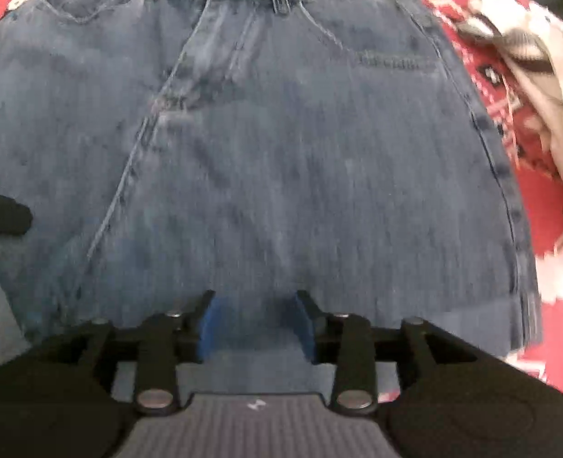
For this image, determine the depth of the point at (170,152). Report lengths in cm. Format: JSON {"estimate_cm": 18.2}
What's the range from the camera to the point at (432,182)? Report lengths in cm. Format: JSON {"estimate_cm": 18.8}
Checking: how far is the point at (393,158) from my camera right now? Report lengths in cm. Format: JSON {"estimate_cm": 19.1}
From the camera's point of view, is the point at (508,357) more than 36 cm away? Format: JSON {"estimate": false}
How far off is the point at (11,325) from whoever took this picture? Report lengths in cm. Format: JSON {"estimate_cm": 15.2}
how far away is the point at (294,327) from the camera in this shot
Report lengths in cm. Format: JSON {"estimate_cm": 16.5}
